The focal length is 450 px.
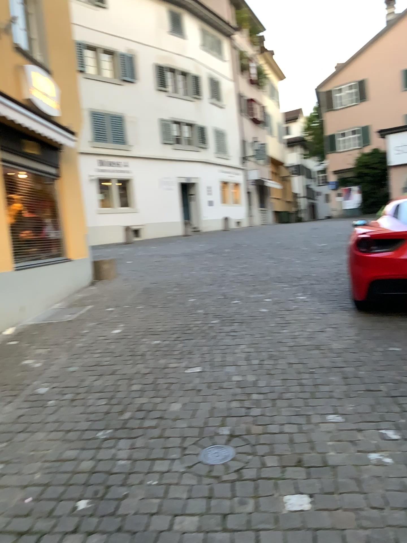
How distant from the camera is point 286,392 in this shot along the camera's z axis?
3127 mm

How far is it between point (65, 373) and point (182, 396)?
4.05 feet

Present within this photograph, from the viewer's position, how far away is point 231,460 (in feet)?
7.76

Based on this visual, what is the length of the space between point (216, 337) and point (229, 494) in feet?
8.10

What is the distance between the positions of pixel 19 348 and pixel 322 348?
10.1ft

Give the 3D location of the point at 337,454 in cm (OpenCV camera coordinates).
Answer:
(69, 97, 233)

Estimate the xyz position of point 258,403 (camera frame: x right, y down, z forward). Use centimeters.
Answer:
(37, 91, 301)

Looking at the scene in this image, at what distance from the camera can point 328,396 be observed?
300 centimetres

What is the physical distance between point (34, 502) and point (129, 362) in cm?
189

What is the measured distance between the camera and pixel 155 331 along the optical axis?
16.2ft

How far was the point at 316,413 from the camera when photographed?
9.12ft

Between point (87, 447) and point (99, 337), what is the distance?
2290 millimetres

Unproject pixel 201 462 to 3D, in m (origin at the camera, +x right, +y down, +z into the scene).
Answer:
(-0.01, 1.03, 2.38)

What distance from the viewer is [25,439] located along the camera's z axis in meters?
2.82

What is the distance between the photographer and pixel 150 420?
2912 mm

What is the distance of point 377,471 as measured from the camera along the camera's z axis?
2174mm

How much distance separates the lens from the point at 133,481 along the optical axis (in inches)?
89.3
